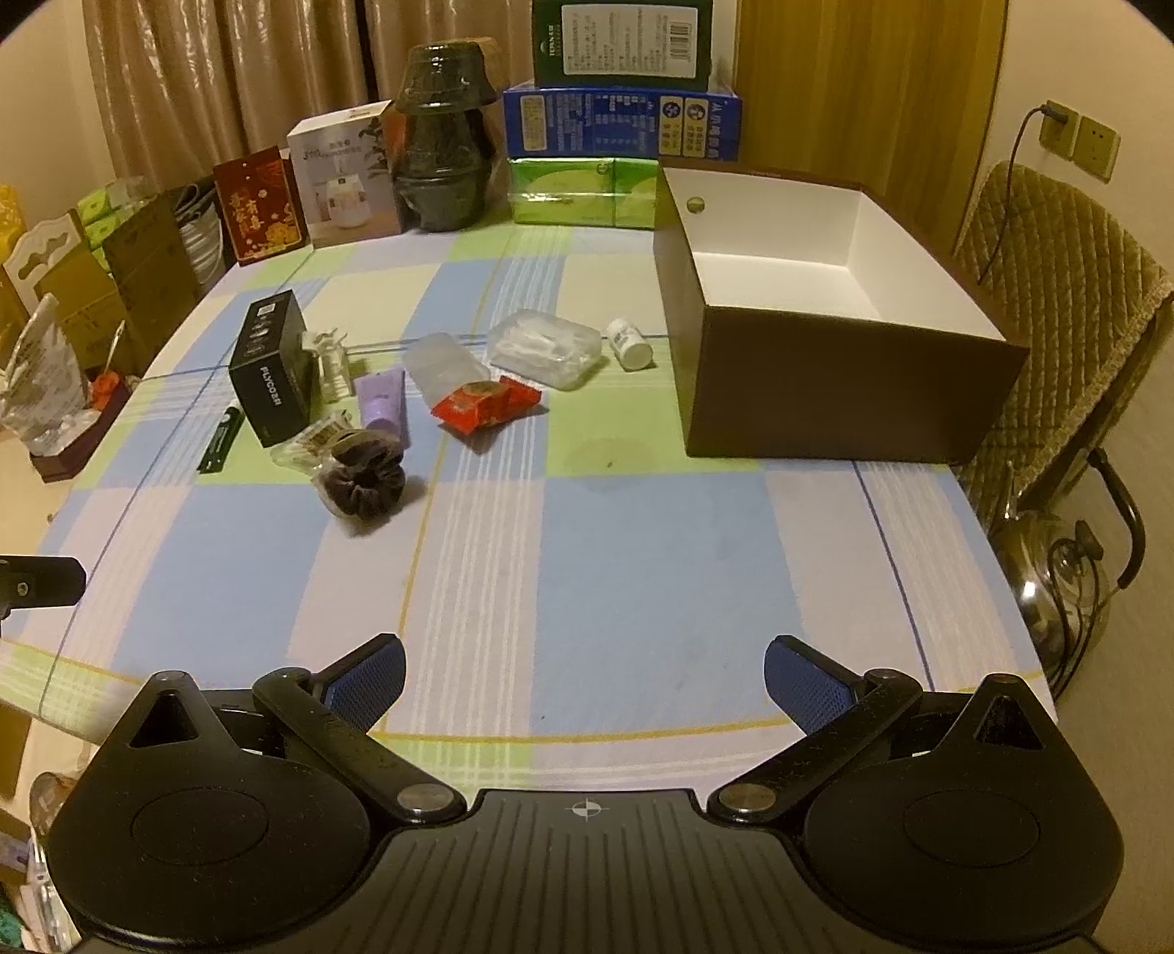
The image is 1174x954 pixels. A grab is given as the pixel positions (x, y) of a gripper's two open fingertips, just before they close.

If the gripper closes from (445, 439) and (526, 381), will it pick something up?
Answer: Yes

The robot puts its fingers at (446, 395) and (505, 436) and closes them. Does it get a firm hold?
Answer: Yes

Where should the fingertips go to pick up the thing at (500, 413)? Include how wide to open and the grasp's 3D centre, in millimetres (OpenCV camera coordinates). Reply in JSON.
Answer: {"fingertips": [[439, 437], [539, 385]], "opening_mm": 88, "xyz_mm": [-69, -74, 397]}

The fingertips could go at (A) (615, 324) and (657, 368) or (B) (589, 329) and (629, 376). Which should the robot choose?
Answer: A

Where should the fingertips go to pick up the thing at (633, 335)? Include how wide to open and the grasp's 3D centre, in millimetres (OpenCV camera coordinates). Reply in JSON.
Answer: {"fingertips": [[604, 321], [646, 377]], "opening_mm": 90, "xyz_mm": [33, -137, 447]}

